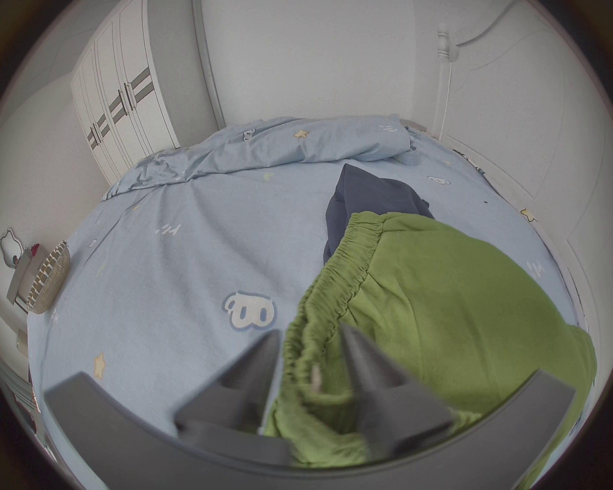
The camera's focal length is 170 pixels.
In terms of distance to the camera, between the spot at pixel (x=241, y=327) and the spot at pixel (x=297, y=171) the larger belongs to the spot at pixel (x=297, y=171).
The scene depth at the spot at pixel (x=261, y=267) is 17.2cm.
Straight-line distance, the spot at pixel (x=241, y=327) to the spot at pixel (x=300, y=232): 12.4cm.
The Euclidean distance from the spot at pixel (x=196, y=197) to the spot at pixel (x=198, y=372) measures 32.8cm.
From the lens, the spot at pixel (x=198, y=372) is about 10.2cm away.
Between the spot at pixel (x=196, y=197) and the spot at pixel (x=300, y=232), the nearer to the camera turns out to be the spot at pixel (x=300, y=232).
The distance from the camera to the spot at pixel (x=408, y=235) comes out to 12.5cm.
